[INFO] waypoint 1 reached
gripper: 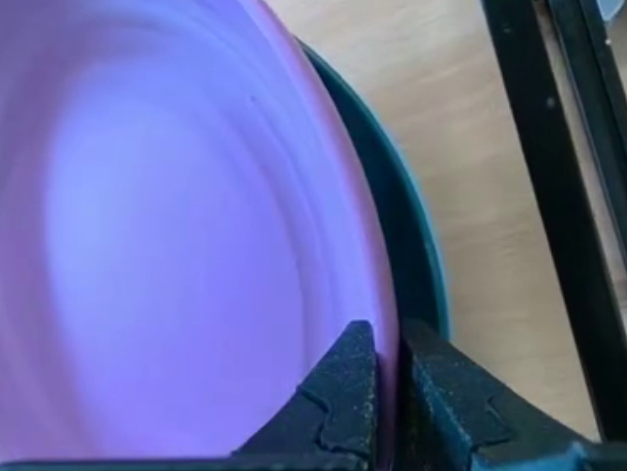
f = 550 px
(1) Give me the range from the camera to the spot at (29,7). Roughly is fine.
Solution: 171 mm or so.
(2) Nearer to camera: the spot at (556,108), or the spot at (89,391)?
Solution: The spot at (556,108), it seems.
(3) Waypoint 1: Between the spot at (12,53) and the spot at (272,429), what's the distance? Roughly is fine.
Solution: About 171 mm.
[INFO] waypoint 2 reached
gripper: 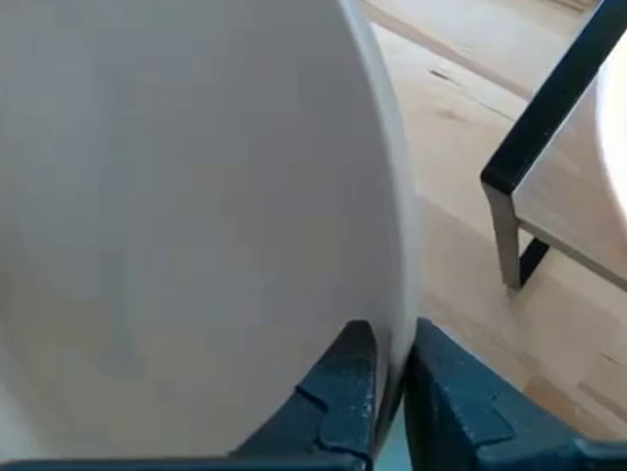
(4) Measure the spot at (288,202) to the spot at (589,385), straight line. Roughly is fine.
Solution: It's about 258 mm.
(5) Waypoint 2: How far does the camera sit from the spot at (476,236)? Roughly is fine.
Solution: Estimated at 335 mm.
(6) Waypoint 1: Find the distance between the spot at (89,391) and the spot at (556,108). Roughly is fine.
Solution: My estimate is 173 mm.
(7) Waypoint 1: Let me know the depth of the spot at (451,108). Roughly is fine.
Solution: The depth is 166 mm.
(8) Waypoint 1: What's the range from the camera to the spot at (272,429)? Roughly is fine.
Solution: That's 63 mm.
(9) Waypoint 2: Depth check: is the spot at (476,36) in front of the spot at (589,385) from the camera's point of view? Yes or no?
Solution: no
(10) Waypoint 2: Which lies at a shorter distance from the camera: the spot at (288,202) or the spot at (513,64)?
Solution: The spot at (288,202), I think.
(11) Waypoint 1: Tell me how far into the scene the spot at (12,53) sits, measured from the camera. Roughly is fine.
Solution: Depth: 181 mm.
